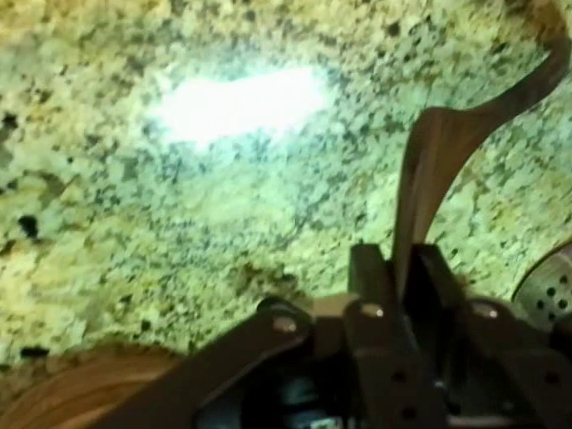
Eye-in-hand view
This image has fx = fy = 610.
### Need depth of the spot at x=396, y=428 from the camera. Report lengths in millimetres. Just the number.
84

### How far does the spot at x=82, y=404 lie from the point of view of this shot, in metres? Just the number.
0.400

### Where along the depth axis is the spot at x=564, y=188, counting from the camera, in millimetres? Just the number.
478

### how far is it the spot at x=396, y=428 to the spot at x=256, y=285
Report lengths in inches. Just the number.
13.7

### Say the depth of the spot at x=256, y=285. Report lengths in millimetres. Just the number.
429

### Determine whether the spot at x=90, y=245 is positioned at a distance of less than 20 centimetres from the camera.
no

